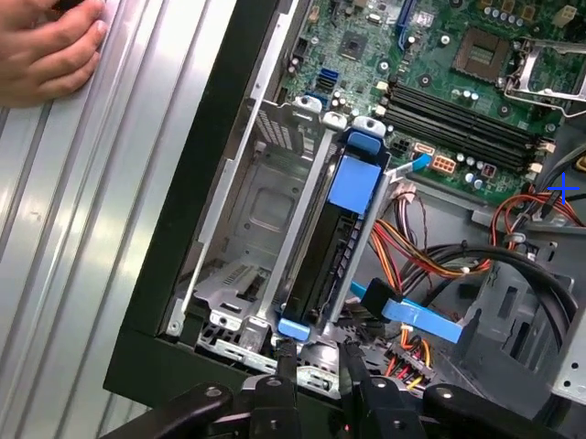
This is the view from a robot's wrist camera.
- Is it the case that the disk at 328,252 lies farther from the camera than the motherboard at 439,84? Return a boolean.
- false
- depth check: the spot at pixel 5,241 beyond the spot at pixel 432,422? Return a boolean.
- true
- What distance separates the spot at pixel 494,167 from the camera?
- I'd say 318 mm.
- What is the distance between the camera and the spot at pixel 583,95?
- 295 mm, roughly.
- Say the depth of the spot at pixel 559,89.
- That's 318 mm.
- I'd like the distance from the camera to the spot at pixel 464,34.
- 319 mm.
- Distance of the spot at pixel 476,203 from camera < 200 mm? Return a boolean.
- false
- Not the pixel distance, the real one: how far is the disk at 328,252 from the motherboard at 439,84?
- Roughly 221 mm in a straight line.
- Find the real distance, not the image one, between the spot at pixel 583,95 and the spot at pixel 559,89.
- Looks like 27 mm.
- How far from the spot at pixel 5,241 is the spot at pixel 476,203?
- Around 462 mm.
